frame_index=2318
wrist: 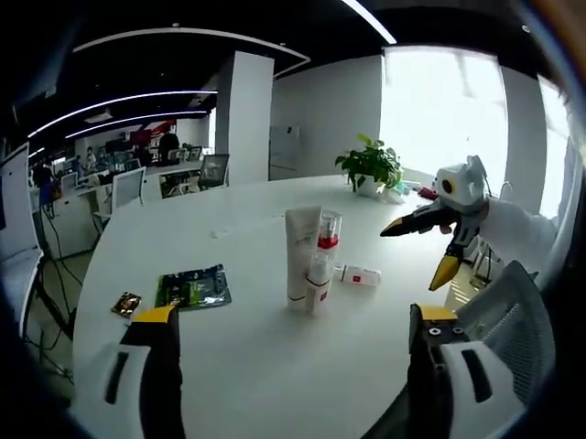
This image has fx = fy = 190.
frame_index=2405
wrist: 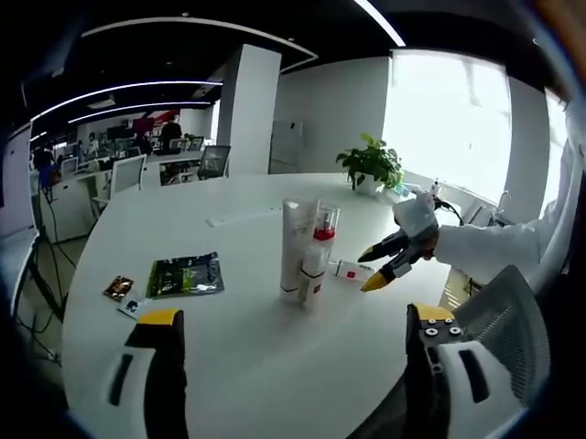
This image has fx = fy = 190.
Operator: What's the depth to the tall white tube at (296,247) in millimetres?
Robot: Approximately 267 mm.
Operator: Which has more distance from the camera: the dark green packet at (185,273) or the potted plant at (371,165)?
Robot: The potted plant.
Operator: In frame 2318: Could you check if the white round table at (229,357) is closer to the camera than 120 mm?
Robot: No.
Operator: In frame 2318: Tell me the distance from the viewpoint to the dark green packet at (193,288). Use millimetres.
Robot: Approximately 331 mm.
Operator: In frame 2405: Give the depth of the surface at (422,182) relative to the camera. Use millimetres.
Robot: Approximately 1994 mm.
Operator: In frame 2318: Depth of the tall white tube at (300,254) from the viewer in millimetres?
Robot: Approximately 267 mm.
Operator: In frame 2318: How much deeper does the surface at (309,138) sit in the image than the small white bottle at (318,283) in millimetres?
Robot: Approximately 2911 mm.
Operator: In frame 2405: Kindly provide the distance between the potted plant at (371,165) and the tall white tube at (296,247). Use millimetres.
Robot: Approximately 893 mm.
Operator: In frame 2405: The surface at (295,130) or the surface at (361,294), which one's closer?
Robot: The surface at (361,294).
